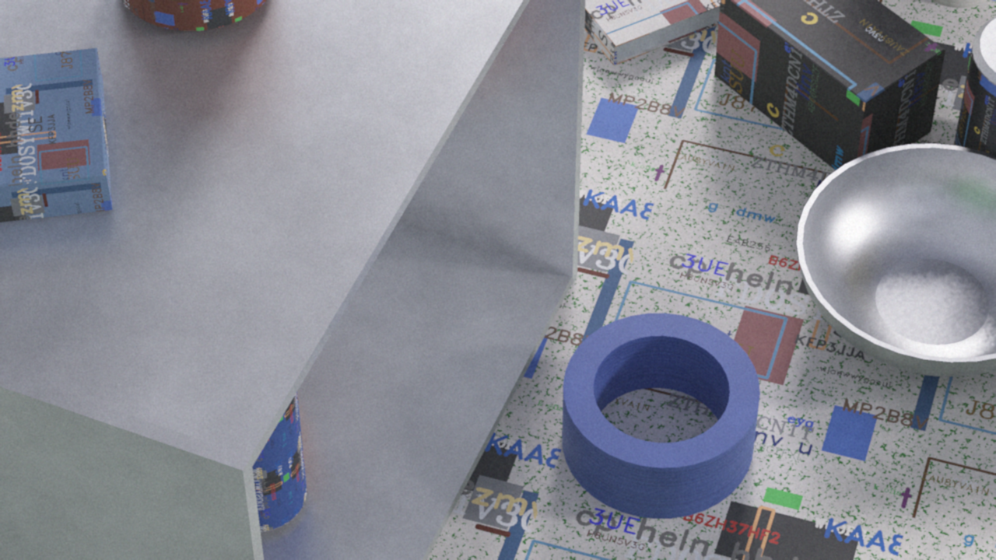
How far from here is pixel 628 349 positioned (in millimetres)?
1489

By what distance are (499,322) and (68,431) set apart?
44.6 centimetres

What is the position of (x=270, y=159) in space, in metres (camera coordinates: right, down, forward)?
(-0.106, -0.057, 1.227)

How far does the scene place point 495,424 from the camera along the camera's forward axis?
150.0 cm

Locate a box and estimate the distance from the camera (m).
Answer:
(831, 72), 1.586 m

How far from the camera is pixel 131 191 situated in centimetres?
121.3

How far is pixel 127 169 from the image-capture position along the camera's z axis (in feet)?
4.01

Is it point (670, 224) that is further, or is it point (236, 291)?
point (670, 224)

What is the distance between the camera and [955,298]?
156.1cm

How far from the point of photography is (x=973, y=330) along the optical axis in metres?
1.54

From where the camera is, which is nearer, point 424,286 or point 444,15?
point 444,15

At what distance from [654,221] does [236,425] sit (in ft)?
1.75

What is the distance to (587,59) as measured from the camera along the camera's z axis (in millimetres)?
1698

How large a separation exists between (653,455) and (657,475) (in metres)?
0.01

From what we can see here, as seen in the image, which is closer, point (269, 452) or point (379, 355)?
point (269, 452)

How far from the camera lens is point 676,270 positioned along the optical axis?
158.1 centimetres

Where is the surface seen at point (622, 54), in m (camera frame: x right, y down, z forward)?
(0.080, -0.146, 1.693)

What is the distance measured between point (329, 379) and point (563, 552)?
177 mm
